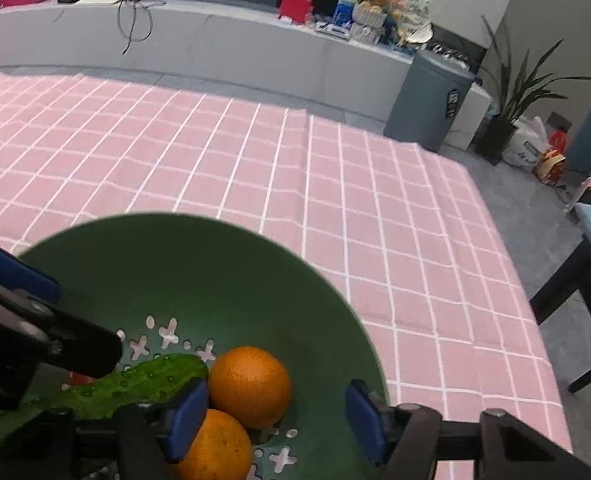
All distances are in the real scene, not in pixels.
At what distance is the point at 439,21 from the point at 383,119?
60.0 centimetres

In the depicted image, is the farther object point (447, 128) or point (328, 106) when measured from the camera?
point (328, 106)

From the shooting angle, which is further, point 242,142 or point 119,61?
point 119,61

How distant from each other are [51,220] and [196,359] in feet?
0.628

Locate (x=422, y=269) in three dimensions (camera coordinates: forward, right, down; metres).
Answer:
(0.351, 0.117, 0.025)

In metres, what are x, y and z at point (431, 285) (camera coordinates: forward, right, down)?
(0.338, 0.123, 0.039)

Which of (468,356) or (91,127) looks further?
(91,127)

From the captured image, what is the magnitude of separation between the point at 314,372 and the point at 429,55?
149.2 cm

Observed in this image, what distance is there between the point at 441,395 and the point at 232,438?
0.161 metres

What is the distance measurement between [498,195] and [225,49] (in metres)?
1.298

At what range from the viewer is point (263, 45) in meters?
1.488

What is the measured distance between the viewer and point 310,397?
0.193 meters

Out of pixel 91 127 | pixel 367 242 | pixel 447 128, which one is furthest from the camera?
pixel 447 128

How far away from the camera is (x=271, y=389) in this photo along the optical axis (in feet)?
0.600

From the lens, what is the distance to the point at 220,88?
5.104 feet

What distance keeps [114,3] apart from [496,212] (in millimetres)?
1805

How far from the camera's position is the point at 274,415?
184 mm

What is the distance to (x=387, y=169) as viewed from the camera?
47.4 centimetres

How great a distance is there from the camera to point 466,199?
0.483 m

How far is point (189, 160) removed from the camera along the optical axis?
0.389 meters

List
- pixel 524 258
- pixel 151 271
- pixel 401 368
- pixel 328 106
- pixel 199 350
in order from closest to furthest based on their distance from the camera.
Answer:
pixel 151 271, pixel 199 350, pixel 401 368, pixel 524 258, pixel 328 106

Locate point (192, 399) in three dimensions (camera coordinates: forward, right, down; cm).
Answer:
(11.0, -3.1, 4.8)

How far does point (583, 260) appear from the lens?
1.560 feet
